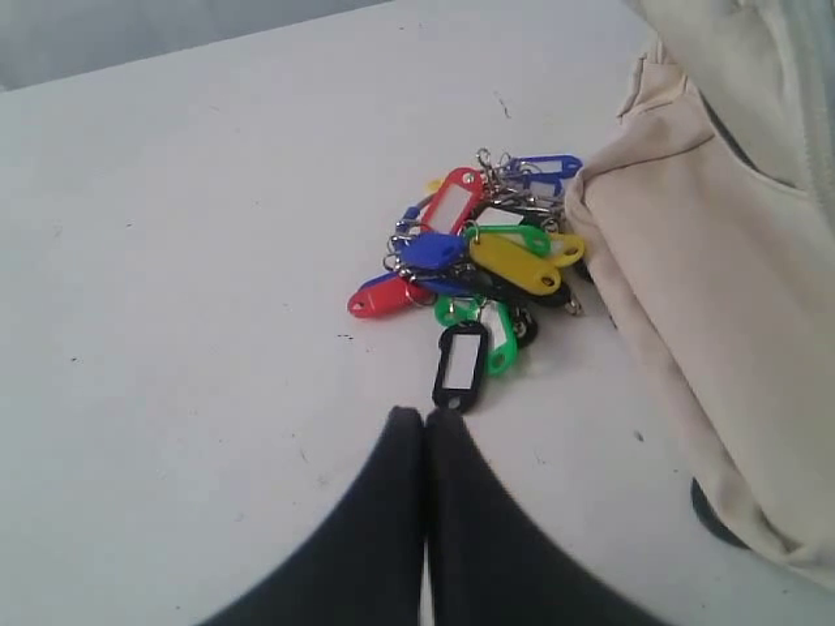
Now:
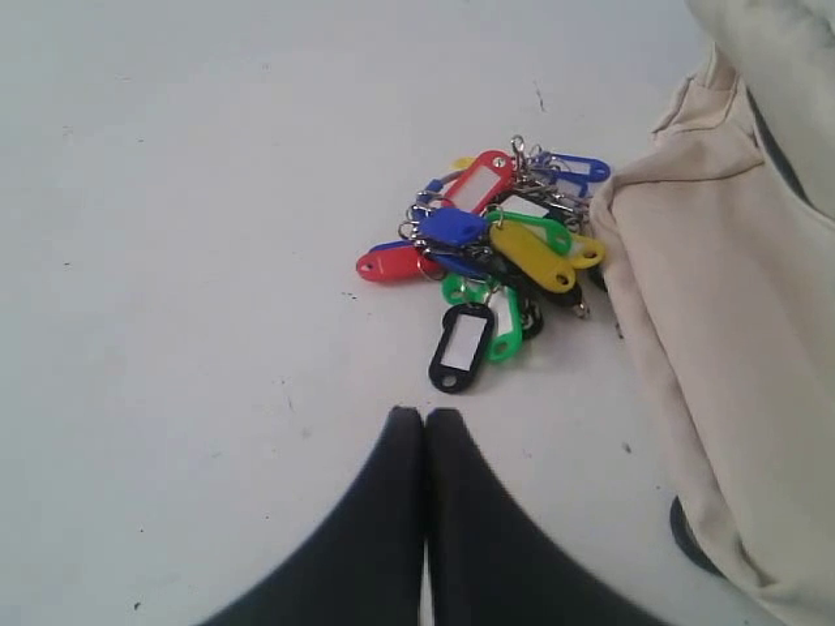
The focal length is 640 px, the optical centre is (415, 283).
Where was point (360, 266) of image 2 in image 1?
[352, 306]
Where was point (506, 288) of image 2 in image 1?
[495, 301]
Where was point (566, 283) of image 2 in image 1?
[553, 284]
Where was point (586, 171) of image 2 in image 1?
[558, 169]
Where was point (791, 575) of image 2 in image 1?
[815, 537]
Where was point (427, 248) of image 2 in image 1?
[412, 276]
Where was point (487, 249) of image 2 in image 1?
[469, 266]
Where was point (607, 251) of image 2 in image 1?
[587, 243]
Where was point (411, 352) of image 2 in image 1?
[413, 381]
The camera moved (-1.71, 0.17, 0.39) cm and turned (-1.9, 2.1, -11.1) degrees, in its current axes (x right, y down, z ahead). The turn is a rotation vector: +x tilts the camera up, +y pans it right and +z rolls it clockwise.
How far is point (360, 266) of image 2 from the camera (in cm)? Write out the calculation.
Match in image 1: (352, 306)
Lens distortion: small
With the camera's turn undone = (352, 306) rotated by (1.9, -2.1, 11.1) degrees = (327, 270)
Disparity in x = 327 - 360 = -33 px
Pixels from centre = 327 - 415 = -88 px
Depth = (focal length · move right - pixels from centre · move ahead) / disparity = (640 · (-1.71) - (-88) · 0.39) / (-33) = (-1094.4 - (-34.32)) / (-33) = -1060.08 / (-33) = 32.1 cm
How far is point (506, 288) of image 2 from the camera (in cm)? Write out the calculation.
Match in image 1: (495, 301)
Lens distortion: small
With the camera's turn undone = (495, 301) rotated by (1.9, -2.1, 11.1) degrees = (468, 293)
Disparity in x = 468 - 506 = -38 px
Pixels from centre = 468 - 415 = 53 px
Depth = (focal length · move right - pixels from centre · move ahead) / disparity = (640 · (-1.71) - 53 · 0.39) / (-38) = (-1094.4 - 20.67) / (-38) = -1115.07 / (-38) = 29.3 cm
